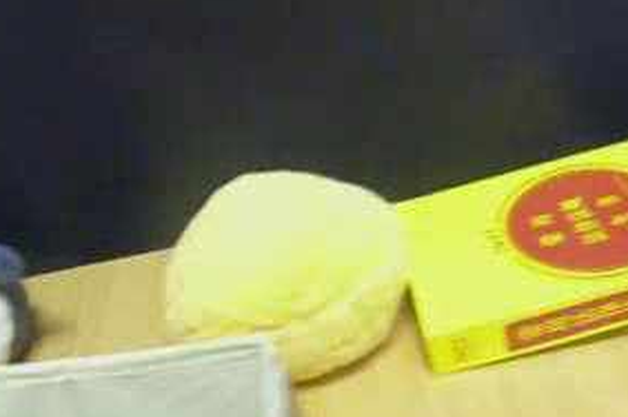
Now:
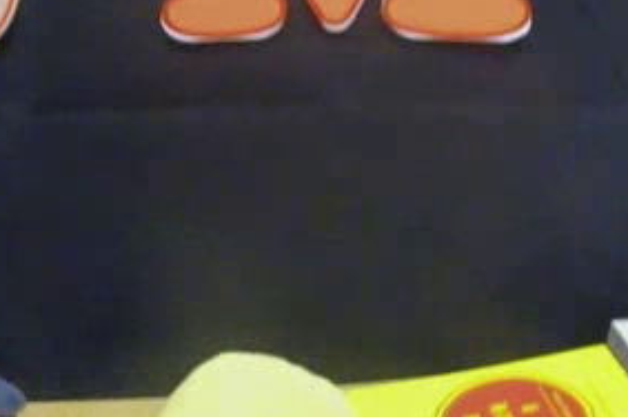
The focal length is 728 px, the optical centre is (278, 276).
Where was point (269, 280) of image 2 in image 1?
[290, 91]
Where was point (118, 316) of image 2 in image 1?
[132, 159]
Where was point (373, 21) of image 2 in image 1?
out of view
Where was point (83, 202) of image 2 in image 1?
[71, 49]
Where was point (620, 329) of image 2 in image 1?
out of view
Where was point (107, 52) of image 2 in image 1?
out of view
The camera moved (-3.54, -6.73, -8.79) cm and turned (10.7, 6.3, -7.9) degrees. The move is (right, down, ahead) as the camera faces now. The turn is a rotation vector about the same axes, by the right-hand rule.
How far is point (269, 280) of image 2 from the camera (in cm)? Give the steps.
In image 1: (290, 91)
Lens distortion: too large to triangulate
Depth by eye ≈ 78.8 cm
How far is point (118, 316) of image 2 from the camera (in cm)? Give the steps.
In image 1: (132, 159)
Lens distortion: too large to triangulate
Depth by eye ≈ 80.6 cm
